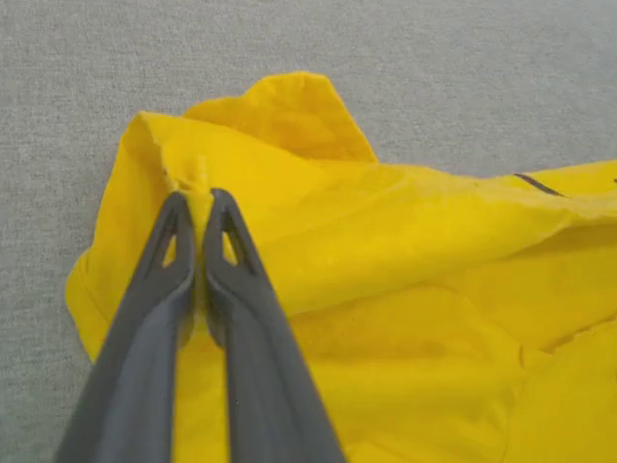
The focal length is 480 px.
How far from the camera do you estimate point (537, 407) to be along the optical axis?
0.215 metres

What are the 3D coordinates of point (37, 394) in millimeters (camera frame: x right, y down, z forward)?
(-83, 52, 138)

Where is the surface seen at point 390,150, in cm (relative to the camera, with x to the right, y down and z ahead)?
(3.9, -4.0, 24.4)

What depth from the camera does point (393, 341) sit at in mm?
189

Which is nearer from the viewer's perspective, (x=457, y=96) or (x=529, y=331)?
(x=529, y=331)

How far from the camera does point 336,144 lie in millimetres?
197

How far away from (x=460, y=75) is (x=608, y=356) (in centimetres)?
16.0

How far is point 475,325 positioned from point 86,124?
0.174 metres

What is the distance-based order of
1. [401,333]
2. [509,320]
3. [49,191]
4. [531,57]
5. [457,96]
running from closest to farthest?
[49,191] → [401,333] → [509,320] → [457,96] → [531,57]

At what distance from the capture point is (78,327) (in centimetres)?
14.8

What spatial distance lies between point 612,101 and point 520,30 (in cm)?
7.5

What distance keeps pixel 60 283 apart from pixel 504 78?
0.285 meters

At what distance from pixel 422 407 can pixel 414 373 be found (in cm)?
1.2

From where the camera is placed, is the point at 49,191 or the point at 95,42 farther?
the point at 95,42

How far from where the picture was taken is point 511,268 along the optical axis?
0.225m

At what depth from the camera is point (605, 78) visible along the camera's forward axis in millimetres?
374

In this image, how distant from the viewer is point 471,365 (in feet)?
0.653

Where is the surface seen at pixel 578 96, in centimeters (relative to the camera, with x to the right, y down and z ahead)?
(17.0, -8.9, 34.3)

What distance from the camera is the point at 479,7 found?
1.187ft

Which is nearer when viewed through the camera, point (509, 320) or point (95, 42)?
point (95, 42)

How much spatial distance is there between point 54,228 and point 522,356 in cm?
19.0

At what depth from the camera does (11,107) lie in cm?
16.9

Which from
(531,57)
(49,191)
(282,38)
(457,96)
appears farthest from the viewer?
(531,57)
